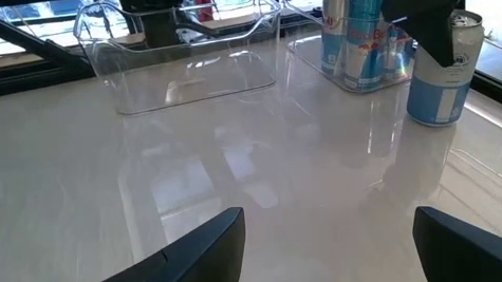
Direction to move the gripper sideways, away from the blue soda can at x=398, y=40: left.
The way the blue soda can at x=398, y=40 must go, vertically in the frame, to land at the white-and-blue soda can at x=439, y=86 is down.
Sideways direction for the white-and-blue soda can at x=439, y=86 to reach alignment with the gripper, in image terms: left.
